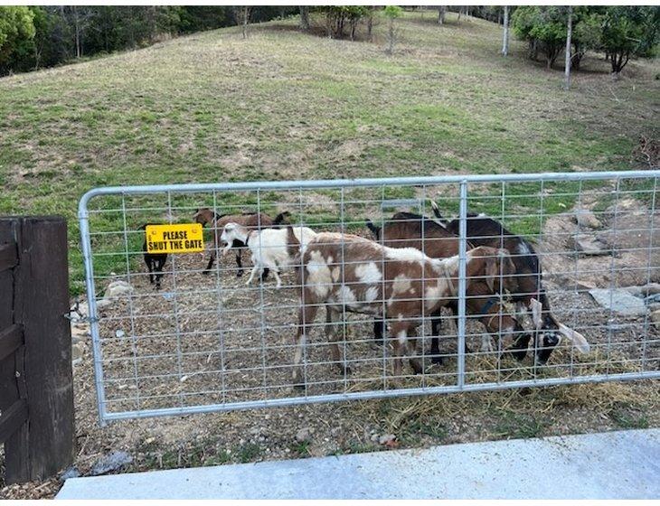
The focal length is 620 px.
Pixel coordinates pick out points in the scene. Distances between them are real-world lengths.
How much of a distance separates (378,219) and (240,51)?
15723mm

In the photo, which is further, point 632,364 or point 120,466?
point 632,364

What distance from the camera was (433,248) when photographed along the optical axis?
5.42 meters

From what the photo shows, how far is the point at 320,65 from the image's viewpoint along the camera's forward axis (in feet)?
71.0

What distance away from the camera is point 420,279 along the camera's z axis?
391 centimetres

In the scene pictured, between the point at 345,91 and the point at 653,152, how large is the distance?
8.17 meters

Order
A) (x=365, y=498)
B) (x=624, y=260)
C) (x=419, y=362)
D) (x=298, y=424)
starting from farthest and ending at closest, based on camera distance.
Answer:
(x=624, y=260) → (x=419, y=362) → (x=298, y=424) → (x=365, y=498)

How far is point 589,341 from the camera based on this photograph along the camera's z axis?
5035 millimetres

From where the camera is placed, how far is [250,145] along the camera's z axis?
12742 mm

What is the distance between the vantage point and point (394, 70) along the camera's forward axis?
872 inches

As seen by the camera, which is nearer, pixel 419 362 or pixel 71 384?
pixel 71 384

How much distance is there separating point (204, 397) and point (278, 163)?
328 inches

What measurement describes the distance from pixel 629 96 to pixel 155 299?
21.0 metres

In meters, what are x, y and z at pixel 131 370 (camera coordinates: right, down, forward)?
(-1.51, 0.89, 4.68)

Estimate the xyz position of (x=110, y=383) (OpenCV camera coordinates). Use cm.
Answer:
(-160, 96, 450)

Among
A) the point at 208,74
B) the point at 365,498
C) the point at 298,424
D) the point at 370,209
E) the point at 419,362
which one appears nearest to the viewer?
the point at 365,498

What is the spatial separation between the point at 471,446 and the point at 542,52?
102 feet

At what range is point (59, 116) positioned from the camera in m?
13.2

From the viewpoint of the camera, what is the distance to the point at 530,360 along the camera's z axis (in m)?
4.57

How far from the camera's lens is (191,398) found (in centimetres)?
421

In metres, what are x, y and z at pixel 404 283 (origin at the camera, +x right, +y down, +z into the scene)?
(0.49, 0.20, 4.02)

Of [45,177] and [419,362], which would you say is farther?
[45,177]

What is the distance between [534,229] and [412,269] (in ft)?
17.2
